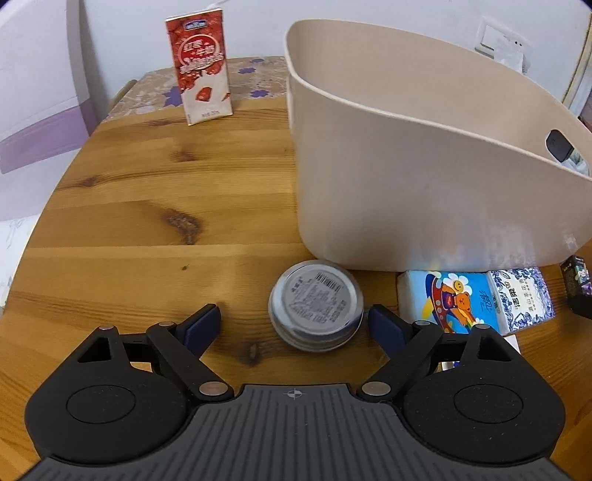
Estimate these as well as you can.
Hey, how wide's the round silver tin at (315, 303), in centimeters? around 5.1 centimeters
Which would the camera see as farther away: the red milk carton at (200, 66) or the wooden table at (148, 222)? the red milk carton
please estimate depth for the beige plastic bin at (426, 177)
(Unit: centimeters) around 9.1 centimeters
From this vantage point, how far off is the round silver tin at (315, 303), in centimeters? around 14.2 centimeters
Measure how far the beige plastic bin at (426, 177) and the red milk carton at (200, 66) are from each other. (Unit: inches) around 9.8 inches
